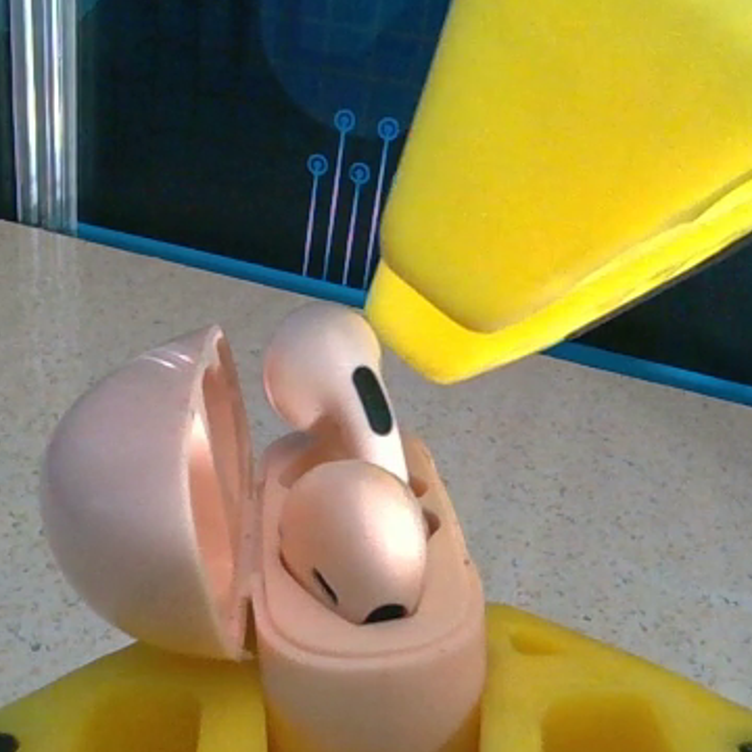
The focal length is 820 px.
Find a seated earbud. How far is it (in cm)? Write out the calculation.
Position in the image: (347, 560)
Opposite edges: (354, 460), (354, 621)
Size in the image = 621 - 460 = 161 px
Physical size ≈ 1.4 cm
Depth = focal length * physical size / size in the image = 820 * 1.4 / 161 = 7.1 cm
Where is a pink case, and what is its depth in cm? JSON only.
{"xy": [368, 690], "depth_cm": 6.3}
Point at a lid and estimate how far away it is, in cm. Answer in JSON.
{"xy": [134, 502], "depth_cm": 6.3}
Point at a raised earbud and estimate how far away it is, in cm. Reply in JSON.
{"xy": [329, 381], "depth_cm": 8.9}
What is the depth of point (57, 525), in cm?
6.6
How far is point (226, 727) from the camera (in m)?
0.064
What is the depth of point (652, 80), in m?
0.062
